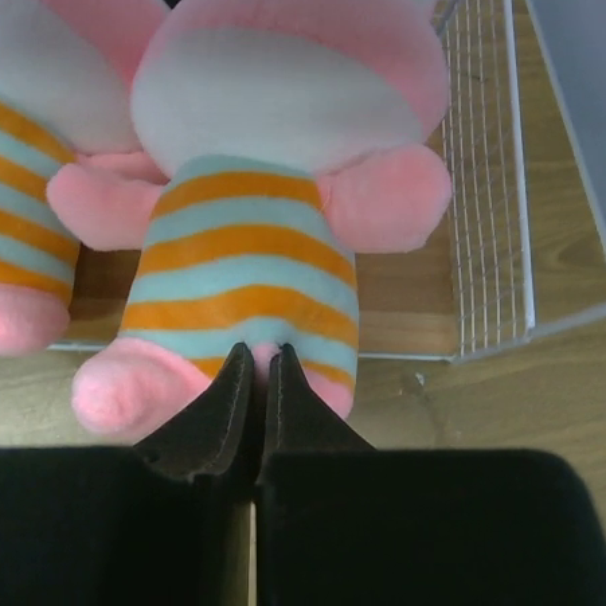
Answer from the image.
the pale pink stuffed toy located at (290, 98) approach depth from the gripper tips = 6.0 cm
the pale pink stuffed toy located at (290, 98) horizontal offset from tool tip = right by 0.8 cm
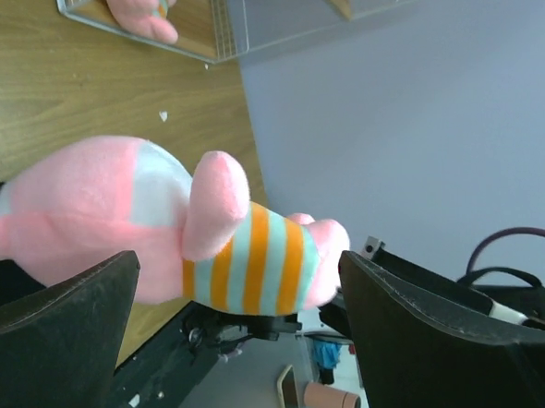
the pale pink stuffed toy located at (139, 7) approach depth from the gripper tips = 36.7 cm
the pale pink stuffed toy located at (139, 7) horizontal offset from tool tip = left by 12.3 cm
